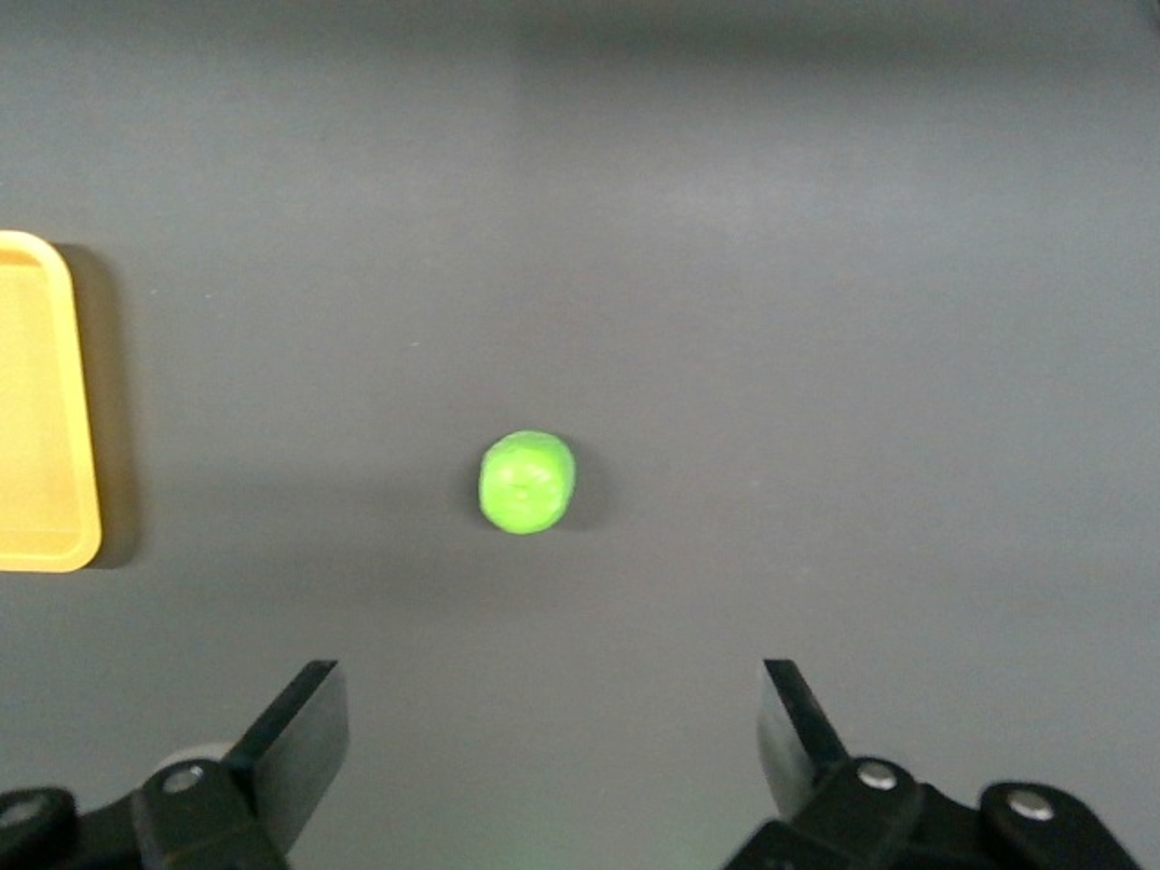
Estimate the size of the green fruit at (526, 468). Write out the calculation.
True size ≈ 7.7 cm
Endpoints: (526, 432), (526, 533)
Apparent size = 533 - 432 = 101 px
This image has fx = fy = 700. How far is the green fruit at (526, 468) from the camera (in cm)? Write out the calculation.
Depth = focal length * true size / apparent size = 700 * 7.7 / 101 = 53.4 cm
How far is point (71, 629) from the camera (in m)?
0.601
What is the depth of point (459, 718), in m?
0.616
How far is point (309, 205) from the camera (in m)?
0.528
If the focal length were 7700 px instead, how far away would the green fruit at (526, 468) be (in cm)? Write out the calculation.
Depth = focal length * true size / apparent size = 7700 * 7.7 / 101 = 587.0 cm
